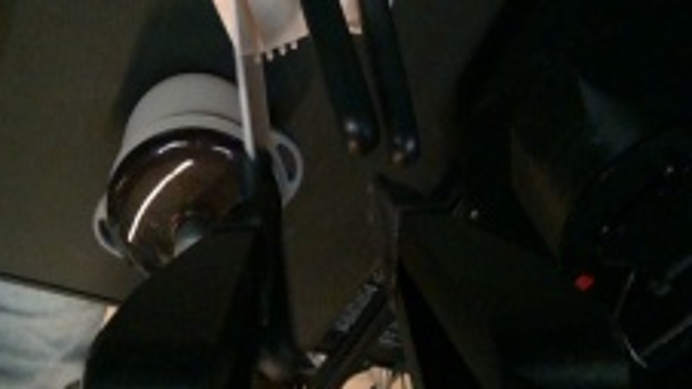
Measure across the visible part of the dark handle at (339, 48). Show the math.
Real size ~ 1.1 cm
Opposite edges: (319, 55), (354, 44)
Size in pixels = sqrt((354 - 319)**2 + (55 - 44)**2) = 37 px
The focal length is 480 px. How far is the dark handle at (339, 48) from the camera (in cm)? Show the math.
Distance = focal length * real size / size in pixels = 480 * 1.1 / 37 = 14.3 cm
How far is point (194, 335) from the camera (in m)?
0.08
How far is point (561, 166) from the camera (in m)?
0.33
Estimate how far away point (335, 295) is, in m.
0.48
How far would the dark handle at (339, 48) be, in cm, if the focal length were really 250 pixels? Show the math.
Distance = focal length * real size / size in pixels = 250 * 1.1 / 37 = 7.4 cm
